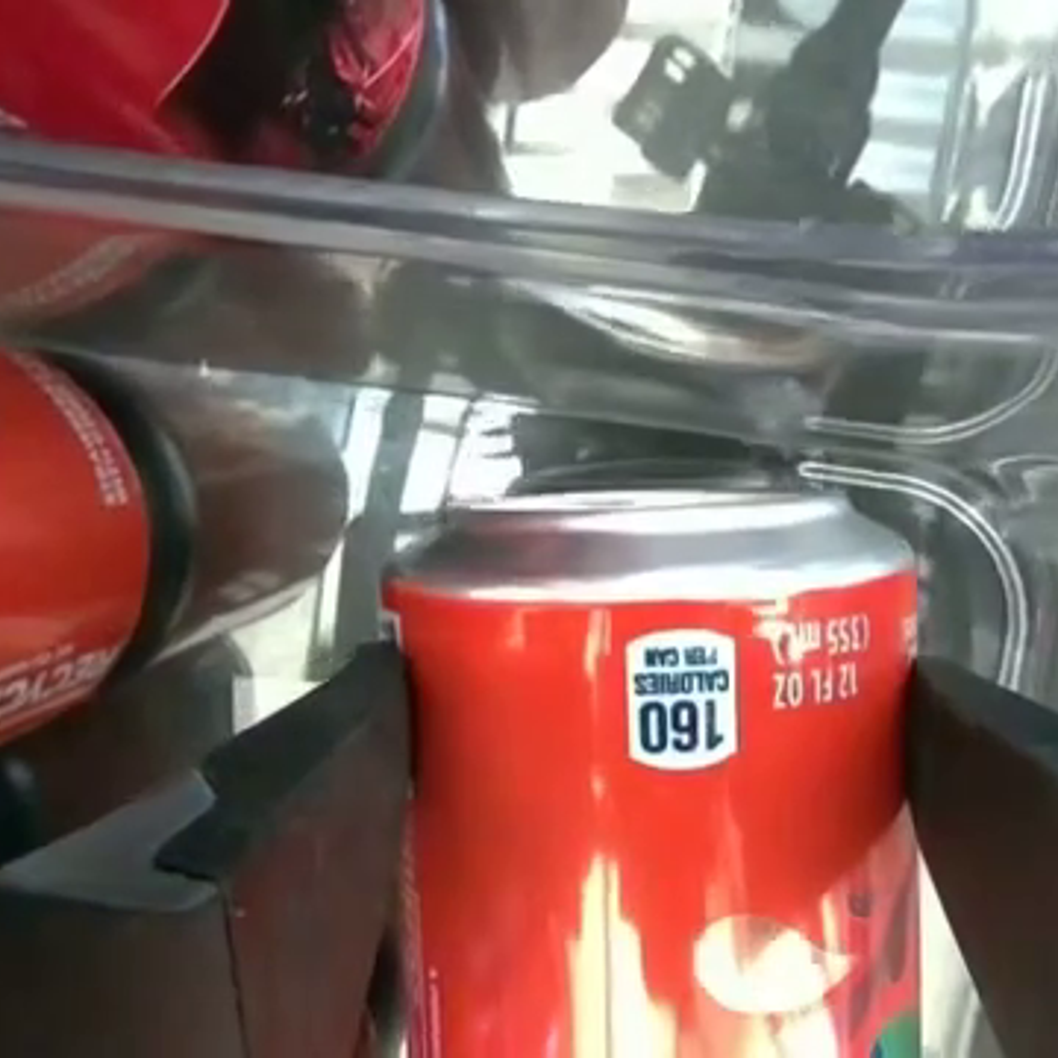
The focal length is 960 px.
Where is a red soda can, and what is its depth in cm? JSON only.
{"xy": [659, 906], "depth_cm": 8.6}
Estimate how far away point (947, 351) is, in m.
0.122
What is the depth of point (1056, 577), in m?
0.130
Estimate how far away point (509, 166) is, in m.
0.120
